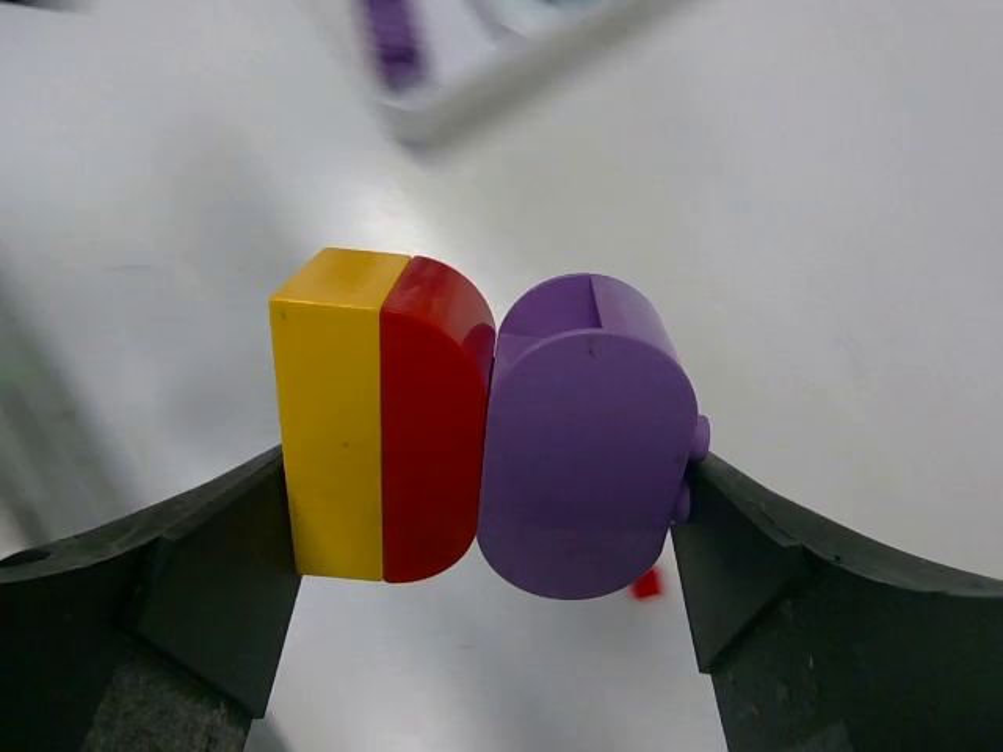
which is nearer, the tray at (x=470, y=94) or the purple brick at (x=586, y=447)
The purple brick

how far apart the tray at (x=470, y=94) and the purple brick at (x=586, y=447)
Approximately 0.300 m

